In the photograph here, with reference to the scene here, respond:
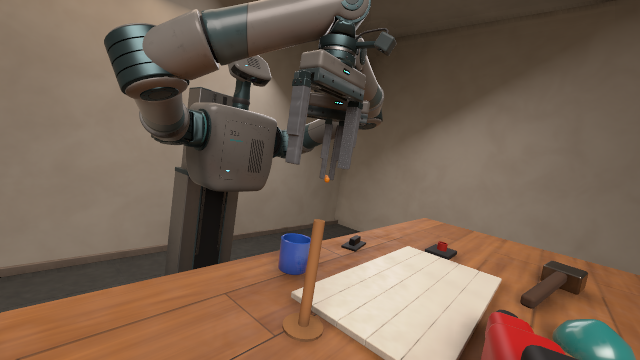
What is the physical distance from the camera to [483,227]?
310.5 cm

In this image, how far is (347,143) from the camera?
0.528 meters

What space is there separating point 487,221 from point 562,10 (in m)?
2.243

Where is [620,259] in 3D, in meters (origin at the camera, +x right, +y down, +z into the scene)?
(2.659, 0.703, 2.418)

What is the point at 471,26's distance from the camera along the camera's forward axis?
10.623 ft

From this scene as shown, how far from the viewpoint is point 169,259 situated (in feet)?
3.691

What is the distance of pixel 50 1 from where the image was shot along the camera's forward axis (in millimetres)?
1731

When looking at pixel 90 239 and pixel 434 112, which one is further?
pixel 434 112

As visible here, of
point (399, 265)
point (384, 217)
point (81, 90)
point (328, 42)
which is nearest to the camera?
point (328, 42)

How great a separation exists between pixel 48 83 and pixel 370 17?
3235mm

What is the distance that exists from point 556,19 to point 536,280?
10.724 ft

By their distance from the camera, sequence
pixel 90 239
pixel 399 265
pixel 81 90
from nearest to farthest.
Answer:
pixel 399 265
pixel 81 90
pixel 90 239

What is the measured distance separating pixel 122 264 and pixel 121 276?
0.673ft

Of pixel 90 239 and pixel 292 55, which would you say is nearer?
pixel 90 239

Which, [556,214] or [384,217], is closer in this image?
[556,214]

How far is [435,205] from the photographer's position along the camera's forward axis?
3.452 m

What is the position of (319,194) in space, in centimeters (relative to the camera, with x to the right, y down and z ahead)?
(-0.7, 21.7, 408.3)

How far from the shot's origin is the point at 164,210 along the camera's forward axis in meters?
2.471

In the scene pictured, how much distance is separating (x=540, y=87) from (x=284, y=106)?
8.979ft

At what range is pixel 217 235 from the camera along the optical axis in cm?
118.0

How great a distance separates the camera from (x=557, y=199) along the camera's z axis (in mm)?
2701

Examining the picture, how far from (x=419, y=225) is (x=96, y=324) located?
115.5cm

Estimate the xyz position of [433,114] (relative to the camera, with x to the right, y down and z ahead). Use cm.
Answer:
(145.2, -83.8, 349.7)
